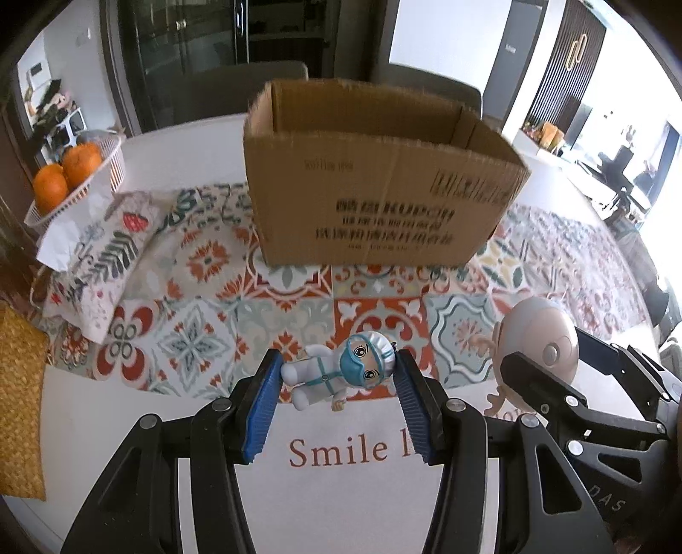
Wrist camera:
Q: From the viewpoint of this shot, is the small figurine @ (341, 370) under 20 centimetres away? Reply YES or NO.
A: YES
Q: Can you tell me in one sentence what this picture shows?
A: A black gripper with blue pads holds a small white and blue figurine above a table with a tile-patterned covering, with an open cardboard box behind it.
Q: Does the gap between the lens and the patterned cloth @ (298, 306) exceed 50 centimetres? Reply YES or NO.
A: NO
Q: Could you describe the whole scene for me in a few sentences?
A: A table indoors has a colourful tile-patterned covering, with an open cardboard box near the far side and a white basket of orange fruit to the left. In front, two black gripper jaws close around a little white and blue figure, while another gripper on the right is next to a pale rounded object. Chairs, a dark glass-fronted cabinet and a bright room can be seen in the background.
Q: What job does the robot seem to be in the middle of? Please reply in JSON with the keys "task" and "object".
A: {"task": "picking up a small toy, perhaps to put it in the open box", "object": "small white and blue figurine"}
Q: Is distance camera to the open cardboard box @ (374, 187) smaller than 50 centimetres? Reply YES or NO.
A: YES
